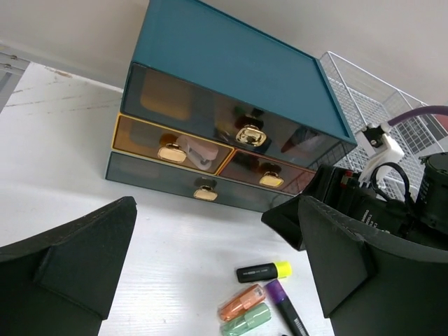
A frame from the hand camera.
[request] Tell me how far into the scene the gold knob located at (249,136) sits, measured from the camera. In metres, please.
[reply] ~0.359 metres
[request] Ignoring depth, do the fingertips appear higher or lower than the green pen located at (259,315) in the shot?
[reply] higher
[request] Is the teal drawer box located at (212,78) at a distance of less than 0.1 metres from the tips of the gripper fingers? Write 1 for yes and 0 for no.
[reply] 0
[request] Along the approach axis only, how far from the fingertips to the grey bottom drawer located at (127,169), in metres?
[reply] ~0.188 metres
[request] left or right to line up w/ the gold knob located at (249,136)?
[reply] right
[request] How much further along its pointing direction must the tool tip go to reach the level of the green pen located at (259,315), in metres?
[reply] ~0.010 metres
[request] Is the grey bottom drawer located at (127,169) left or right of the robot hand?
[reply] left
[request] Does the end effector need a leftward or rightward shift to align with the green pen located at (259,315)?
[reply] right
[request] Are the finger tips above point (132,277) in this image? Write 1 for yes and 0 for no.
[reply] 1
